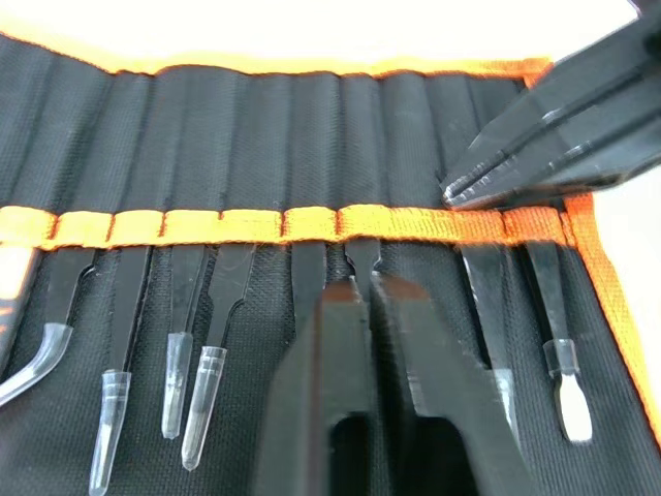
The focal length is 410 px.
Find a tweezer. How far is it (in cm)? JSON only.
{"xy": [232, 266], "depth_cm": 11.1}
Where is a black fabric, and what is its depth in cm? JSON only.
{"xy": [208, 138], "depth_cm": 12.8}
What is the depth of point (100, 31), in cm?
14.7
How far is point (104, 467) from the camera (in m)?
0.089
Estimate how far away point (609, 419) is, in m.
0.097
